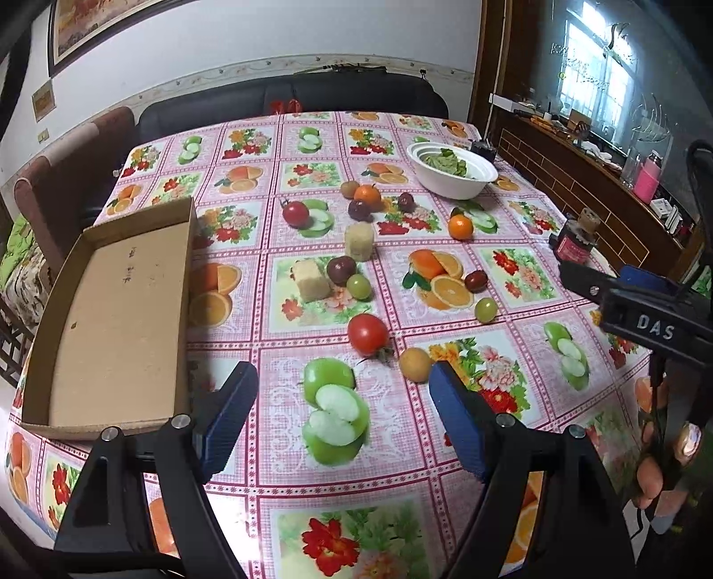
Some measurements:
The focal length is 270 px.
Q: Work out whether the spot at pixel x=456, y=217 or the spot at pixel x=551, y=373 is the more distant one.
A: The spot at pixel x=456, y=217
Q: Work out whether the spot at pixel x=518, y=436 or the spot at pixel x=275, y=426 is the more distant one.
A: The spot at pixel x=275, y=426
Q: Work out whether the spot at pixel x=123, y=198 or the spot at pixel x=249, y=261 is the more distant one.
A: The spot at pixel x=123, y=198
Q: Could you tell me how far apart the spot at pixel x=123, y=198 and the spot at pixel x=214, y=189 really are (cm)?
A: 20.9cm
